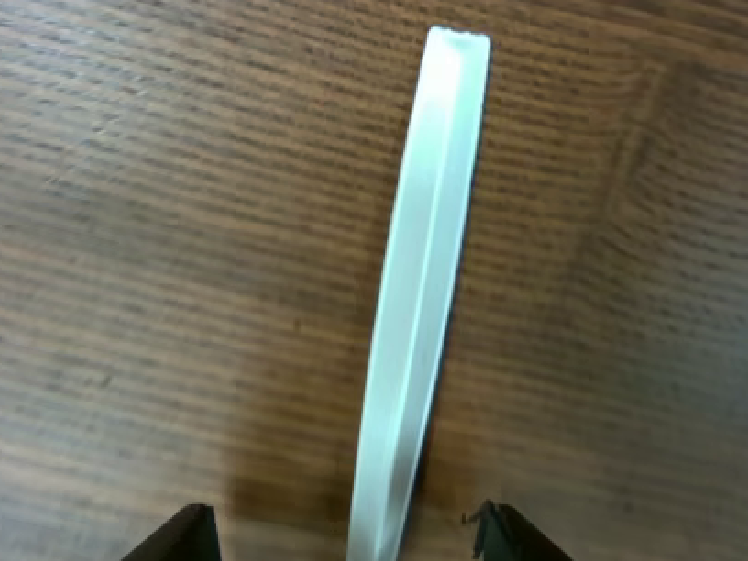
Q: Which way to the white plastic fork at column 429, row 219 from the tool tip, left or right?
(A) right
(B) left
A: A
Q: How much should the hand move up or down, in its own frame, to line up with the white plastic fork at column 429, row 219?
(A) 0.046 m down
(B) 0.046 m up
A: B
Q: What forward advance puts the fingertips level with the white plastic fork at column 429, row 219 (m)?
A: 0.018 m
